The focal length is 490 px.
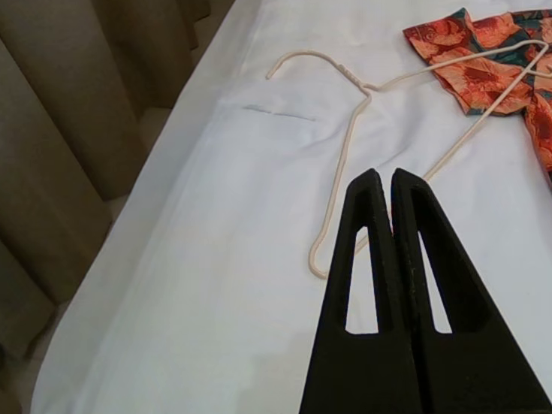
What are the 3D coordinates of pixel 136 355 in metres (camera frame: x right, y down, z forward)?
(-0.076, 0.082, 0.282)

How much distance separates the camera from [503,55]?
52.7 cm

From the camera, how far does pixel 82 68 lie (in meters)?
0.960

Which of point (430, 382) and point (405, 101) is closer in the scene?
point (430, 382)

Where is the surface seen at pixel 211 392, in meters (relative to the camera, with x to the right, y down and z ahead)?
(-0.034, 0.101, 0.271)

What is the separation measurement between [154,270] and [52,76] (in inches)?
28.36

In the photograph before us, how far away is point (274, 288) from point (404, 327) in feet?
0.803

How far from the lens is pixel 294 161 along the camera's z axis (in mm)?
412

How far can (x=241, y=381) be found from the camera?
0.908ft

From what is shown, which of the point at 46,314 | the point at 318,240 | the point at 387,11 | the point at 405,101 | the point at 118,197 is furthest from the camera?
the point at 118,197

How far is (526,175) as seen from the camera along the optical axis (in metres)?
0.398

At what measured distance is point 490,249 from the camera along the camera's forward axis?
1.134ft

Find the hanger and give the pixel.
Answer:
(345, 150)

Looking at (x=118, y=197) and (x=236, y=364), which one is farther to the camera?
(x=118, y=197)

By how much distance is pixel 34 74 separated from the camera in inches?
34.68

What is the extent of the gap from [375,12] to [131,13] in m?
0.791

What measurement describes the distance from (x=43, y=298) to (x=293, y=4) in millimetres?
651

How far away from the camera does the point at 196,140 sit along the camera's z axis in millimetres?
412
